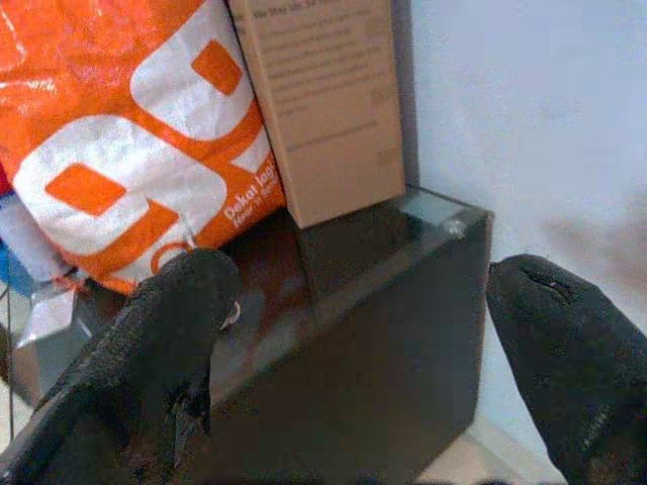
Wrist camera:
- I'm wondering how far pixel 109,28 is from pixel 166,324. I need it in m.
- approximately 0.411 m
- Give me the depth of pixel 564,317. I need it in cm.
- approximately 7.2 cm
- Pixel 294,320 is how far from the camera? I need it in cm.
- approximately 43.5 cm
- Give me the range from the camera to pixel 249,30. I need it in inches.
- approximately 16.6 in
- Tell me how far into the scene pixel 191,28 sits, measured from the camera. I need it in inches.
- approximately 16.3 in
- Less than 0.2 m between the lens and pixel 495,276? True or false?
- true
